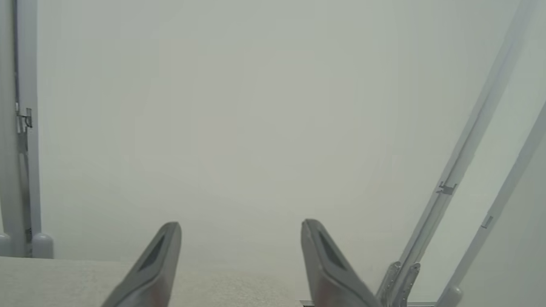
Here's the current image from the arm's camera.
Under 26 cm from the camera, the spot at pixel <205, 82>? no
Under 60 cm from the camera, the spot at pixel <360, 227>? no
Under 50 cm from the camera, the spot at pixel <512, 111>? no
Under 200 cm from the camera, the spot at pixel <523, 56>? yes
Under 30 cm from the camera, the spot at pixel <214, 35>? no
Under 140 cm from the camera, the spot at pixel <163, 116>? yes
